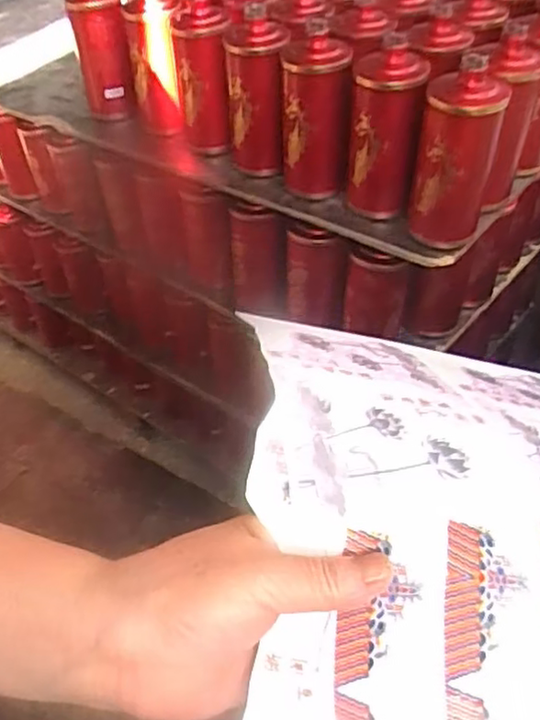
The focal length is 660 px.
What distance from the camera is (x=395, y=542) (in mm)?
286

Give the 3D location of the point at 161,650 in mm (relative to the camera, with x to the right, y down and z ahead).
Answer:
(-44, 117, 254)

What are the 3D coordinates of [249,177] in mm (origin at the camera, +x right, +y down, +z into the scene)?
(-32, -268, 1018)

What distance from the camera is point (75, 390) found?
186.8cm

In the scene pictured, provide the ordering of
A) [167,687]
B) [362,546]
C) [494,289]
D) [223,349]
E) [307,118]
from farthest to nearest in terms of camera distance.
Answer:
[223,349]
[494,289]
[307,118]
[362,546]
[167,687]

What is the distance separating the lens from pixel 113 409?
1827mm

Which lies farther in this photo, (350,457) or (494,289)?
(494,289)

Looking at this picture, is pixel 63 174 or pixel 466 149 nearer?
pixel 466 149

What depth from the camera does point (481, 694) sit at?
258 mm

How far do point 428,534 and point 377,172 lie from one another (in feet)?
2.14

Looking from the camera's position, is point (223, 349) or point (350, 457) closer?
point (350, 457)

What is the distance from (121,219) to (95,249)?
152 millimetres

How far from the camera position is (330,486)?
0.983ft

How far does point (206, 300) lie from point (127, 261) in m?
0.23

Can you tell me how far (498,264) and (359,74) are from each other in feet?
1.41

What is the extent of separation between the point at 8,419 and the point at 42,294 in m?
0.34

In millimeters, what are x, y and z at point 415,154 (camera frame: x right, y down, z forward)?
(168, -236, 807)

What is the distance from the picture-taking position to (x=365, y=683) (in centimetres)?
26.7

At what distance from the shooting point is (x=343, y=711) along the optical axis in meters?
0.26

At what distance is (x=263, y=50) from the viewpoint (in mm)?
910

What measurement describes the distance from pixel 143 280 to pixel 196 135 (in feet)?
1.12

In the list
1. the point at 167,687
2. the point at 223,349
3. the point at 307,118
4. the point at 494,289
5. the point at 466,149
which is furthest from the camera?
the point at 223,349

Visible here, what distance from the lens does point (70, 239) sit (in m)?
1.43
